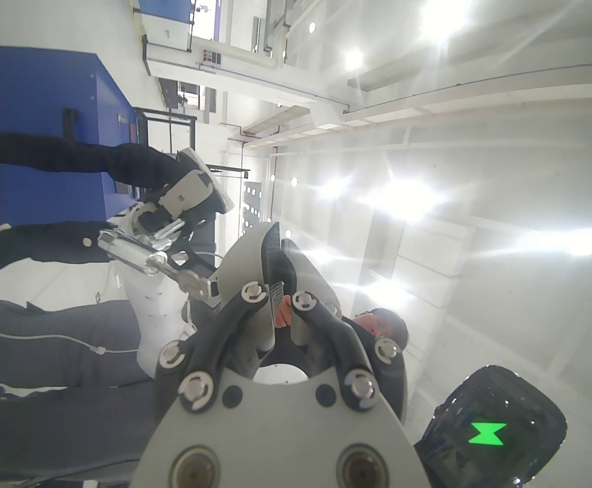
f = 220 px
Operator: Give the depth of the spot at 436,284 relative to the camera. In meters, please. A rough figure will do. Answer in JSON.
Robot: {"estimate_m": 4.6}
Operator: How far is the spot at 489,53 from where the picture was taken, in meters? A rough figure will do. Answer in JSON.
Robot: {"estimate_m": 2.9}
Operator: From the spot at 78,79, how far is the spot at 227,131, in meters? A rough figure will do. Answer in JSON.
Robot: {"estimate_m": 7.4}
Operator: How far away does the spot at 227,131 sit from the point where this was shot, in meters? A rough figure will do. Answer in JSON.
Robot: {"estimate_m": 7.0}
Operator: is the spot at 424,173 nearer to camera compared to the spot at 117,198
Answer in JSON.
Robot: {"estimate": false}
Operator: In this picture, how far from the camera is the spot at 78,79, in meters? A rough figure will do. Answer in JSON.
Robot: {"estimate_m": 0.5}
Operator: In this image, is the spot at 362,82 over 3 m away from the camera? Answer in JSON.
Robot: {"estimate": true}
